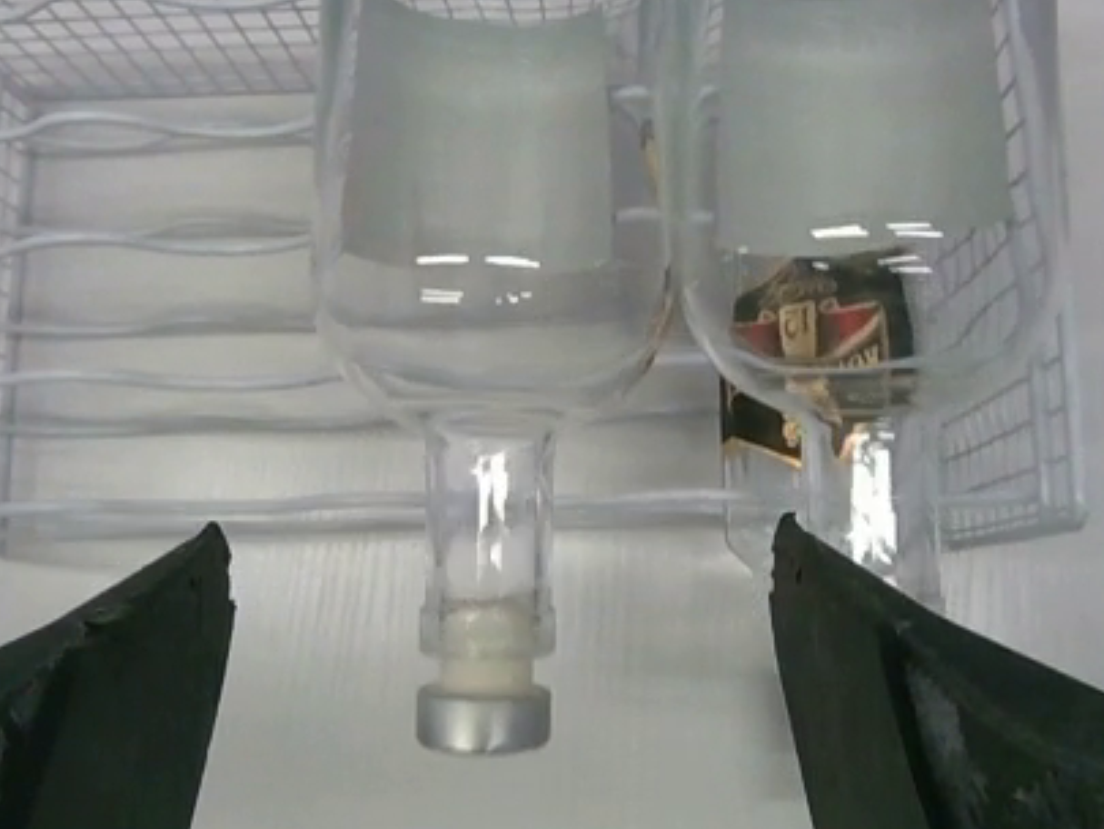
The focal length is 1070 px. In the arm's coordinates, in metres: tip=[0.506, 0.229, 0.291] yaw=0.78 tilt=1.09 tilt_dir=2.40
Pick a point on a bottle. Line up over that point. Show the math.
Bottle: at (857, 113)
Spot straight below the gripper: (588, 621)
Offset right in the picture ≈ 0.080 m
Offset up in the picture ≈ 0.125 m
Picture right, in the arm's axes = (cos(yaw), sin(yaw)) = (cos(0.78), sin(0.78)) = (0.711, 0.703)
Picture up, in the arm's axes = (-sin(yaw), cos(yaw)) = (-0.703, 0.711)
Move = offset right × picture right + offset up × picture up = 0.080 × (0.711, 0.703) + 0.125 × (-0.703, 0.711) = (-0.031, 0.145) m
New position = tip + move = (0.506, 0.229) + (-0.031, 0.145) = (0.475, 0.374) m
Distance to move = √((-0.031)² + 0.145²) = 0.148 m
Already lined up (within 0.02 m)? 0.148 ≥ 0.02, so no
